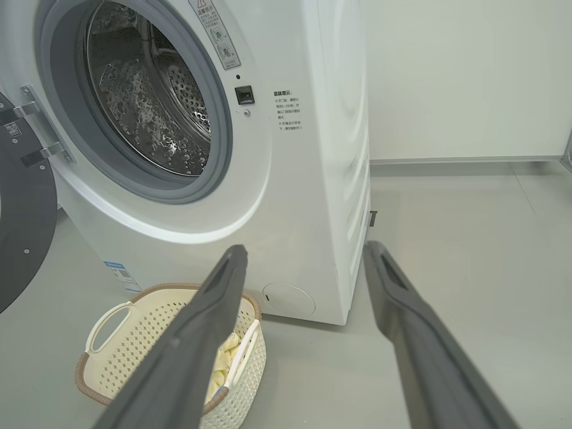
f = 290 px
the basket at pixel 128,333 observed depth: 58.2 centimetres.
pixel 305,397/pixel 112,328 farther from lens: Pixel 112,328.
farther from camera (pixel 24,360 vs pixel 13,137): Pixel 24,360.
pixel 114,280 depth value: 89.9 centimetres.
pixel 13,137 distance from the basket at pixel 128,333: 38.5 centimetres.
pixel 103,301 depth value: 83.4 centimetres.
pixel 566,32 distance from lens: 67.6 centimetres.
